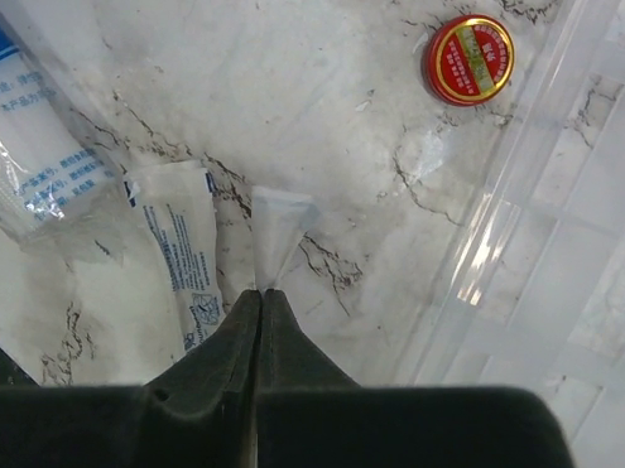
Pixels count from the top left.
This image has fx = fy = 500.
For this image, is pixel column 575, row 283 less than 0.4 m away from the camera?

yes

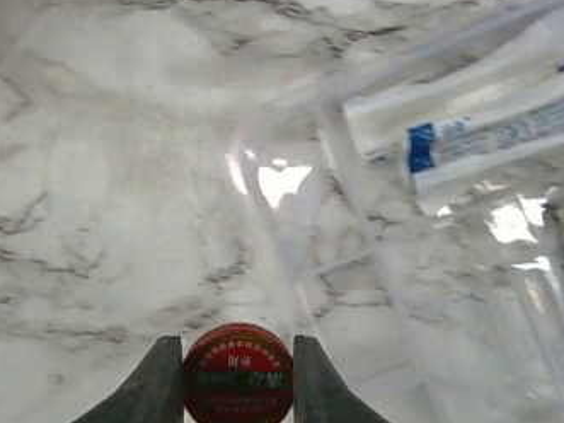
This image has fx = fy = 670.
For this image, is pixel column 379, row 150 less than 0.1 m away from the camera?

no

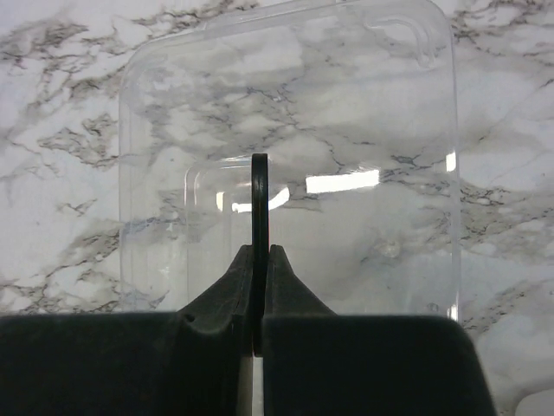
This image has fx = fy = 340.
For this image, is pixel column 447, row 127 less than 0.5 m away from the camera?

yes

